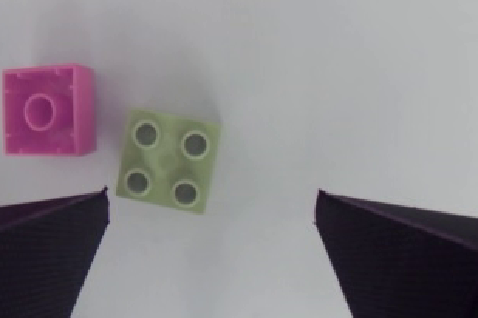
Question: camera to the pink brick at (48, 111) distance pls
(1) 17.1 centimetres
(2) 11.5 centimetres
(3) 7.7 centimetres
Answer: 2

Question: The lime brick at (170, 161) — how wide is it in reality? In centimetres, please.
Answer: 3.0 centimetres.

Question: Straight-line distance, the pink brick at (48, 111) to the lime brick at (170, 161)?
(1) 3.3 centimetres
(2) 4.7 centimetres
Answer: 2

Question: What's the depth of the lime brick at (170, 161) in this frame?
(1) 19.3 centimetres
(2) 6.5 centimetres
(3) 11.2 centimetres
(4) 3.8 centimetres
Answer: 3

